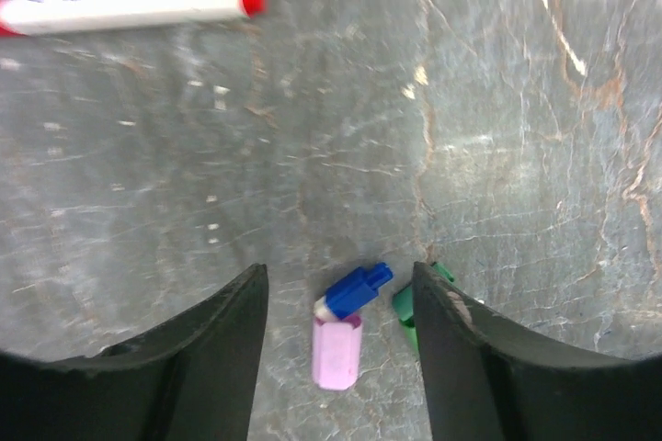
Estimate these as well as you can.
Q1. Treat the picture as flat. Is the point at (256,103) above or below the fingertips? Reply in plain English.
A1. In the picture, the point at (256,103) is above the fingertips.

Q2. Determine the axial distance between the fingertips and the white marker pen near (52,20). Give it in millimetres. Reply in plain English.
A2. Ignoring sideways offset, the white marker pen near (52,20) is ahead of the fingertips along the gripper's pointing direction by 62 millimetres.

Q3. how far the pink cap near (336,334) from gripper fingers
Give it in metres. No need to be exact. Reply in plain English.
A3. The pink cap near (336,334) sits 0.05 metres from the gripper's fingertips.

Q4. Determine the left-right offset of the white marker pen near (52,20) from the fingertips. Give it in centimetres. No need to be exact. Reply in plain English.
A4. To be in line with the white marker pen near (52,20), the fingertips should slide 10 centimetres left.

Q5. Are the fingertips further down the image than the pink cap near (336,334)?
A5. No.

